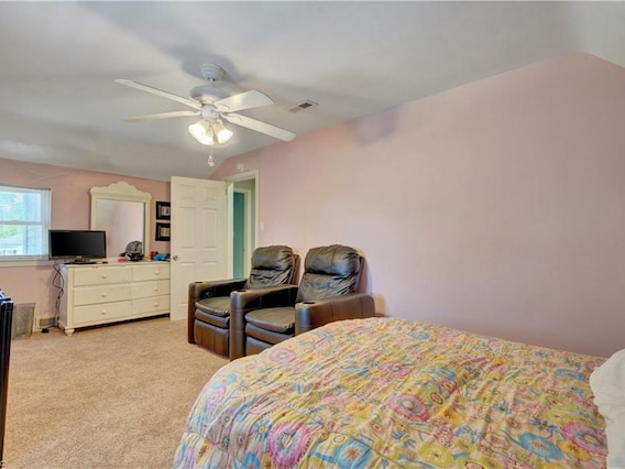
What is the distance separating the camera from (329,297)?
2.90 meters

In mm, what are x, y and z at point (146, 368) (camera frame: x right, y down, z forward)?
(-1459, 1180, 2924)

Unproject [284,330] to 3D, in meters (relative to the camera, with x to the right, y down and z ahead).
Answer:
(-0.22, 0.77, 2.62)

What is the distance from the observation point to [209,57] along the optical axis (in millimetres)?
2155

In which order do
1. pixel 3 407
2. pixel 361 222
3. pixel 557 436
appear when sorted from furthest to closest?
pixel 361 222 > pixel 3 407 > pixel 557 436

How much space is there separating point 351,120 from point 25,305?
4.35 metres

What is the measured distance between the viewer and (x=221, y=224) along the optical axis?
16.3 ft

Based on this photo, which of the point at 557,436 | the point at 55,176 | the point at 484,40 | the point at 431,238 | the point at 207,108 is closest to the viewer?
the point at 557,436

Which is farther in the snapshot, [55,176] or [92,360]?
[55,176]

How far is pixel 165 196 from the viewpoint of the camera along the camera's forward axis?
17.1ft

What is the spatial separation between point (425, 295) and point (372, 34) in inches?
79.1

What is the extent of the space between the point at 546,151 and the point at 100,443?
10.8ft

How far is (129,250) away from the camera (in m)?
4.79

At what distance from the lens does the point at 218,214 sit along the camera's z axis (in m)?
4.93

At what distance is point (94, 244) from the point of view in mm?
4382

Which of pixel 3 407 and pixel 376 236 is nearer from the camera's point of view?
pixel 3 407

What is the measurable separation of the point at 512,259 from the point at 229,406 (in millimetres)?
2148

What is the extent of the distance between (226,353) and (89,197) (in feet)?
10.1

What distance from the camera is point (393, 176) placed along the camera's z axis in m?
3.03

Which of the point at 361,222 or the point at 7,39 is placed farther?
the point at 361,222

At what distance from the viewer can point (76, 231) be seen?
4.26 meters

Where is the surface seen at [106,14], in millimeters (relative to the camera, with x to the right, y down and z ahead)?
(-1093, -1164, 1762)

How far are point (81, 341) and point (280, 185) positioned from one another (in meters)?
2.84
